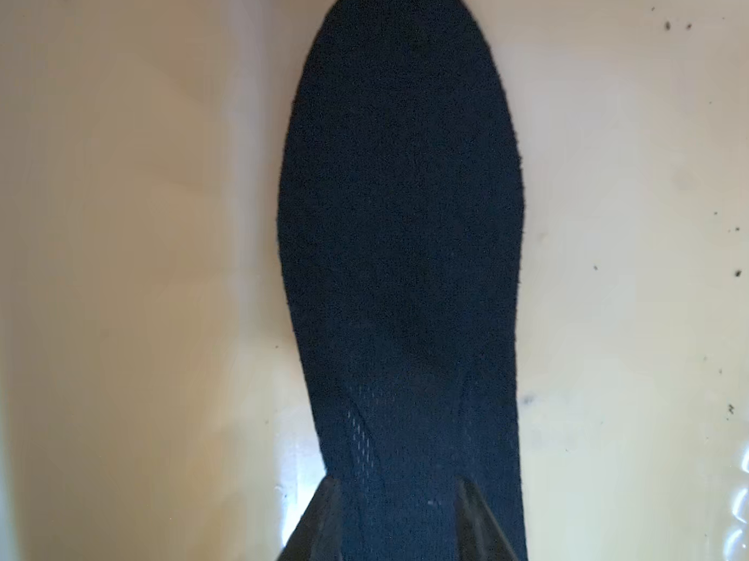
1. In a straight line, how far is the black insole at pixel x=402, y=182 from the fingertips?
82 millimetres
